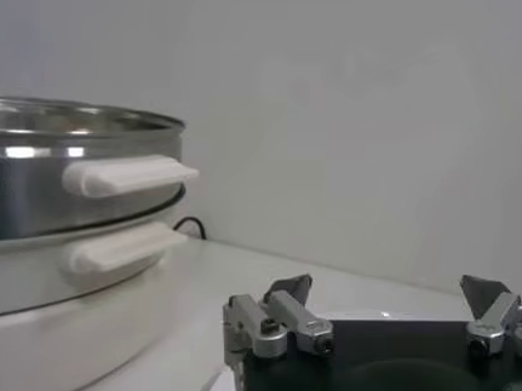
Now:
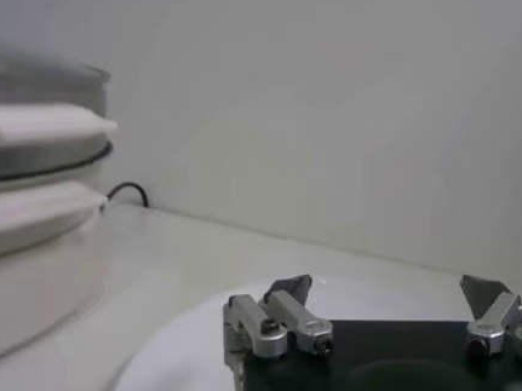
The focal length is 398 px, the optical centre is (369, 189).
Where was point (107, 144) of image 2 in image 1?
[181, 186]
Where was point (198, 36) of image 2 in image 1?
[253, 81]
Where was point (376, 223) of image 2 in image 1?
[423, 253]
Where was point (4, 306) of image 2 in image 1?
[102, 336]
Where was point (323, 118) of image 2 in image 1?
[371, 153]
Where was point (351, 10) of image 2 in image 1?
[396, 52]
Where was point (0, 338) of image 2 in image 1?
[98, 365]
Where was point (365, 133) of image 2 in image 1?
[411, 167]
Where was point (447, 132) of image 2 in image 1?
[492, 164]
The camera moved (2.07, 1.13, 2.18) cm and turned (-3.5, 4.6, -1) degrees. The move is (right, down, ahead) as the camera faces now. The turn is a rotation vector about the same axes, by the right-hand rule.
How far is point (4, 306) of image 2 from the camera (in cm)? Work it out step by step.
In image 1: (102, 336)
Lens distortion: small
Without the rotation = (102, 336) rotated by (3.5, -4.6, 1) degrees = (57, 312)
Shift in x = 57 − 4 = 53 px
Pixels from centre = 57 − 369 = -312 px
Depth = (focal length × move right − pixels from centre × move ahead) / shift = (398 × 2.07 − (-312) × 2.18) / 53 = (823.86 − (-680.16)) / 53 = 1504.02 / 53 = 28.4 cm
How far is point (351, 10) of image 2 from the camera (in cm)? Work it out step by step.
In image 1: (396, 52)
Lens distortion: small
Without the rotation = (396, 52) rotated by (3.5, -4.6, 1) degrees = (367, 25)
Shift in x = 367 − 351 = 16 px
Pixels from centre = 367 − 369 = -2 px
Depth = (focal length × move right − pixels from centre × move ahead) / shift = (398 × 2.07 − (-2) × 2.18) / 16 = (823.86 − (-4.36)) / 16 = 828.22 / 16 = 51.8 cm
